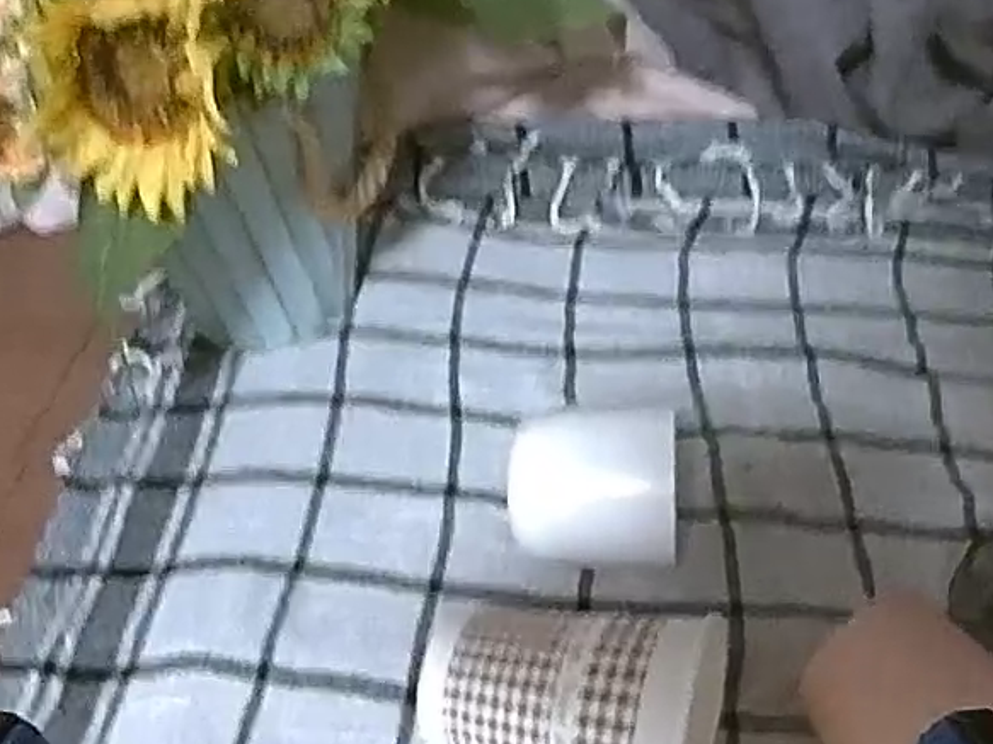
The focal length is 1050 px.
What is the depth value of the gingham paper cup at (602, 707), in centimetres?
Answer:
about 31.6 centimetres
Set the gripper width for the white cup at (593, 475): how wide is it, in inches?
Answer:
about 2.5 inches
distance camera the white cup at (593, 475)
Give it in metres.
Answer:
about 0.391 metres
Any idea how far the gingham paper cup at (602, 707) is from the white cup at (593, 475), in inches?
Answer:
about 4.0 inches
